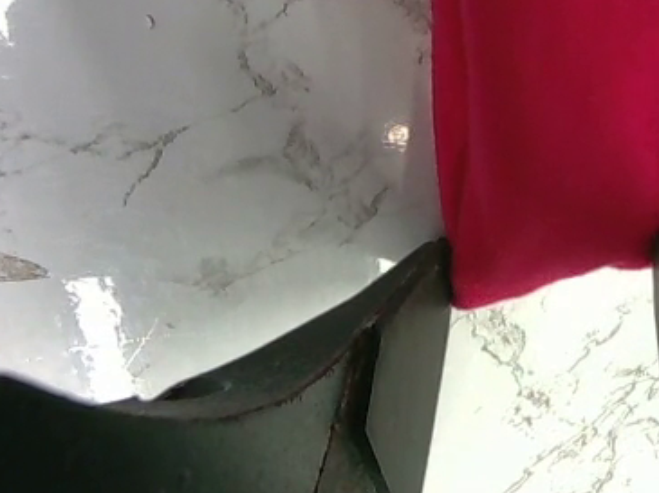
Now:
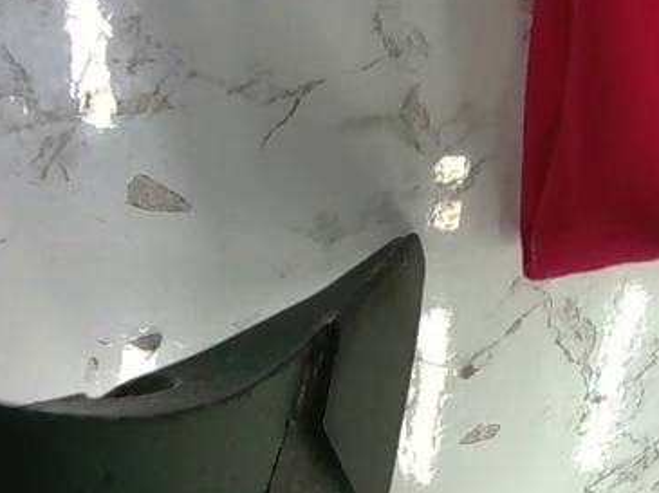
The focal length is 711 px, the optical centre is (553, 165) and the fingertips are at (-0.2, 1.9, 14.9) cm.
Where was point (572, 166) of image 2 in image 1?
[483, 198]
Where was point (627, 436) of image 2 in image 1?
[564, 420]
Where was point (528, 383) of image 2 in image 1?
[457, 388]
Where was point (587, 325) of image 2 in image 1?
[515, 330]
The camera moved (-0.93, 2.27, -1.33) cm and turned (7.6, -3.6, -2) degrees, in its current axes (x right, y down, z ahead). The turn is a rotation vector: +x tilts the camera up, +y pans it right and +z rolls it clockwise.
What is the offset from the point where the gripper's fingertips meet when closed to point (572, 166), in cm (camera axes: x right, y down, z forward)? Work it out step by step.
In image 1: (483, 198)
Lens distortion: small
Corrected for the turn = (483, 198) rotated by (-7.6, 3.6, 2) degrees = (524, 292)
Disparity in y = 292 - 166 = 126 px
Pixels from centre = 292 - 165 = 127 px
Depth = (focal length * move down - pixels from centre * move ahead) / disparity = (711 * 2.27 - 127 * (-1.33)) / 126 = (1613.97 - (-168.91)) / 126 = 1782.88 / 126 = 14.1 cm
Right of the camera = (x - centre x) * depth / focal length = (572 - 553) * 14.1 / 711 = 0.4 cm
Down from the camera = (y - centre y) * depth / focal length = (166 - 165) * 14.1 / 711 = 0.0 cm
Offset = (right, down, depth) - fingertips = (0.4, 0.0, 14.1) - (-0.2, 1.9, 14.9) = (0.6, -1.9, -0.8) cm
Between the fingers? no
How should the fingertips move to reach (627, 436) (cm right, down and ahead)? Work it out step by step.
In image 1: (564, 420)
Lens distortion: small
Corrected for the turn = (564, 420) rotated by (-7.6, 3.6, 2) degrees = (600, 534)
Disparity in y = 534 - 436 = 98 px
Pixels from centre = 534 - 165 = 369 px
Depth = (focal length * move down - pixels from centre * move ahead) / disparity = (711 * 2.27 - 369 * (-1.33)) / 98 = (1613.97 - (-490.77)) / 98 = 2104.74 / 98 = 21.5 cm
Right of the camera = (x - centre x) * depth / focal length = (627 - 553) * 21.5 / 711 = 2.2 cm
Down from the camera = (y - centre y) * depth / focal length = (436 - 165) * 21.5 / 711 = 8.2 cm
Offset = (right, down, depth) - fingertips = (2.2, 8.2, 21.5) - (-0.2, 1.9, 14.9) = (2.4, 6.3, 6.6) cm
Between the fingers? no
